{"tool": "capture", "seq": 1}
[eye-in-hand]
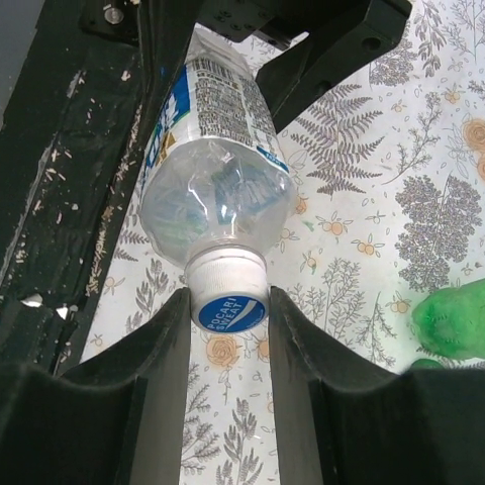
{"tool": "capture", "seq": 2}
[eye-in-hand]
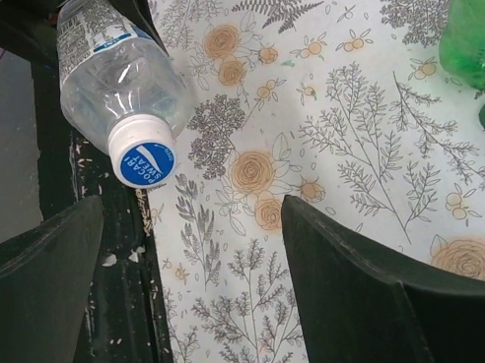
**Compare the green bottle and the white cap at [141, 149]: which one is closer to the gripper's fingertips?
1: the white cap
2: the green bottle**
1

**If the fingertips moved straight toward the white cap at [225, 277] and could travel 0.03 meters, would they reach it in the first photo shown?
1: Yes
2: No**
1

